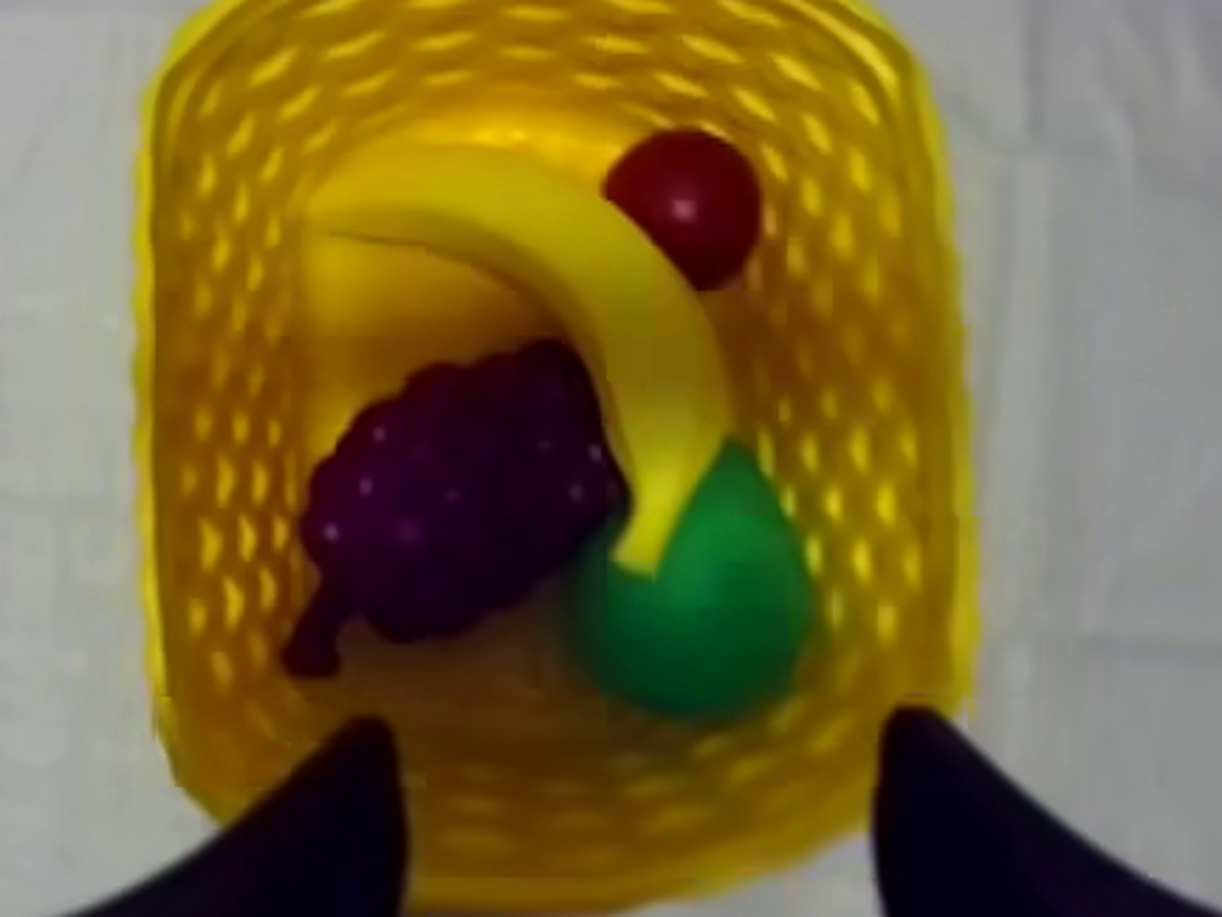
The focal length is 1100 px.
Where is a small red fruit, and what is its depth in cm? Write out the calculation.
Location: (684, 198)
Opposite edges: (641, 142), (749, 253)
Size in the image = √((749 - 641)² + (253 - 142)²) = 155 px
Physical size ≈ 4.5 cm
Depth = focal length × physical size / size in the image = 1100 × 4.5 / 155 = 31.9 cm
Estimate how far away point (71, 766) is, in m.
0.289
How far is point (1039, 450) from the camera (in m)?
0.351
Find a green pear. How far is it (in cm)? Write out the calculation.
Location: (695, 610)
Opposite edges: (604, 689), (796, 537)
Size in the image = √((796 - 604)² + (689 - 537)²) = 245 px
Physical size ≈ 6.4 cm
Depth = focal length × physical size / size in the image = 1100 × 6.4 / 245 = 28.7 cm
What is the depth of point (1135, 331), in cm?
35.9
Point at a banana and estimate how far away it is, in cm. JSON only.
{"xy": [579, 269], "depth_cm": 26.6}
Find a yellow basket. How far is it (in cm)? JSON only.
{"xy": [198, 399], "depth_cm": 22.8}
